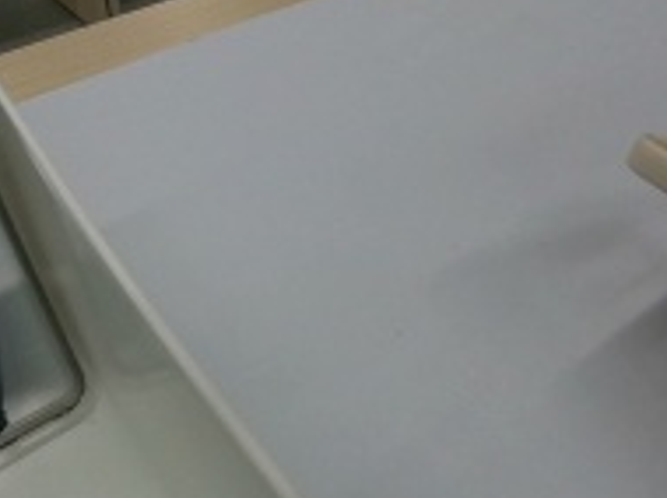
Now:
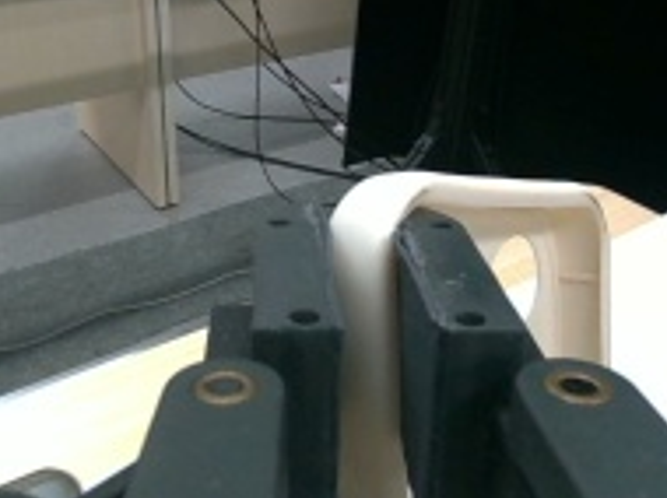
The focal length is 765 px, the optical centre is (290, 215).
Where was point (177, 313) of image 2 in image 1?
hidden
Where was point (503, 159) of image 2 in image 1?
out of view
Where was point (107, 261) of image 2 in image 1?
hidden
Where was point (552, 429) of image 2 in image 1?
on the gripper
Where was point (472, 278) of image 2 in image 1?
on the gripper
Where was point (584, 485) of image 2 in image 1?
on the gripper
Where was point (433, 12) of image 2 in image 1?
out of view
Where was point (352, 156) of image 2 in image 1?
out of view
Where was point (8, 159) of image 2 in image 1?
out of view
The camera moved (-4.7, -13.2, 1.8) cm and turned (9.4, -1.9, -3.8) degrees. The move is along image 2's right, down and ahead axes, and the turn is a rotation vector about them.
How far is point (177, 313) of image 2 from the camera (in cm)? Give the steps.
Same point in image 1: hidden, so can't triangulate
Depth by eye ≈ 155.0 cm
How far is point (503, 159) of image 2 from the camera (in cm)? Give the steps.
Same point in image 1: out of view, so can't triangulate
Depth by eye ≈ 155.8 cm
